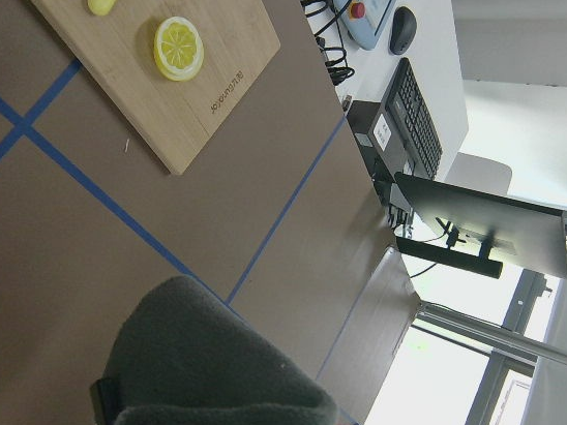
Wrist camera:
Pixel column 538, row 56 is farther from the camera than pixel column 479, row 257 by 1052 millimeters.
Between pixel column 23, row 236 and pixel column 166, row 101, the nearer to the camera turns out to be pixel column 23, row 236.
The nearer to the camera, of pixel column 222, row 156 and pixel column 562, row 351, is pixel column 222, row 156.
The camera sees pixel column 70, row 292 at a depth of 504 millimeters.
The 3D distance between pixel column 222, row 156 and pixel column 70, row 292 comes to 255 millimeters.
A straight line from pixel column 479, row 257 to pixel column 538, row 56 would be 1487 millimeters long.
